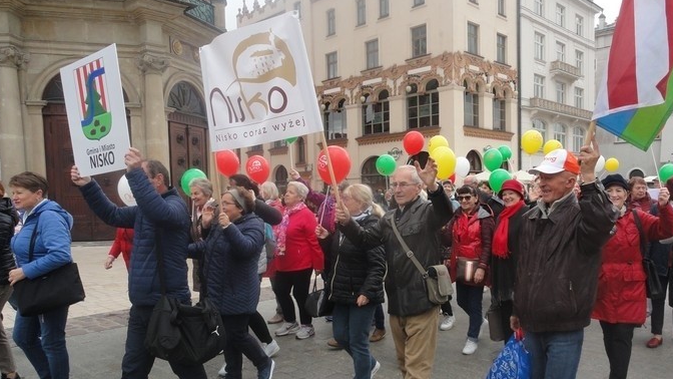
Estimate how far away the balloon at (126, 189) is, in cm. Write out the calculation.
Opposite edges: (122, 175), (134, 206)
True size ≈ 39.9 cm
Apparent size = sqrt((134 - 122)^2 + (206 - 175)^2) = 33 px
Focal length ≈ 530 px
Distance from the camera = focal length * true size / apparent size = 530 * 39.9 / 33 = 640.8 cm
